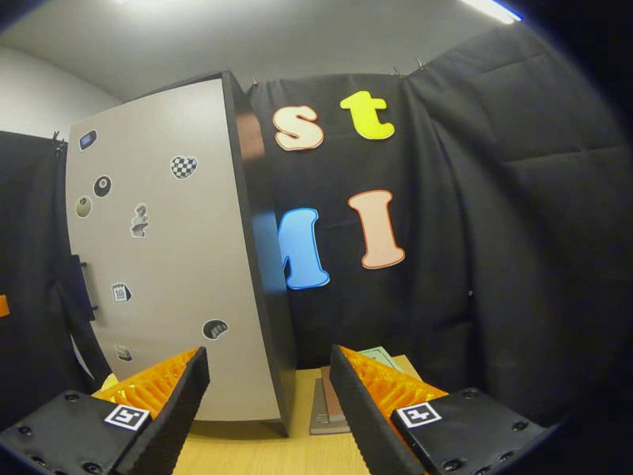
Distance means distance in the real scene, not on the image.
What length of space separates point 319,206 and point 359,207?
0.15 m

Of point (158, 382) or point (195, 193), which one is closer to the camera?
point (158, 382)

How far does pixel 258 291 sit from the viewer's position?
1.253 feet

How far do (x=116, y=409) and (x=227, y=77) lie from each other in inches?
20.77

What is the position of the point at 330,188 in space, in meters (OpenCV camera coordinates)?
(0.055, -0.203, 0.902)

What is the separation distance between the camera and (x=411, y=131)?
949 mm

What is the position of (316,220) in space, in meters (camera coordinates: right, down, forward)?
(0.003, -0.068, 0.884)

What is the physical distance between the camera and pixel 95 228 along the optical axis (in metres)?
0.35

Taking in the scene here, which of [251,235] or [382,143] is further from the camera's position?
[382,143]

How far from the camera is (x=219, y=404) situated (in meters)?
0.39

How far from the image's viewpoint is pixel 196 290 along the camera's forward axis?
375 millimetres

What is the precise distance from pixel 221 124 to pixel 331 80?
2.921 feet

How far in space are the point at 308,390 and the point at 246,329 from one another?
18.43 inches

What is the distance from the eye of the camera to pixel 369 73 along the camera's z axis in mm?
998

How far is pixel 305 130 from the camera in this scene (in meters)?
0.91

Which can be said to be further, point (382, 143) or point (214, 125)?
point (382, 143)

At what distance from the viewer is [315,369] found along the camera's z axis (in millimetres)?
793
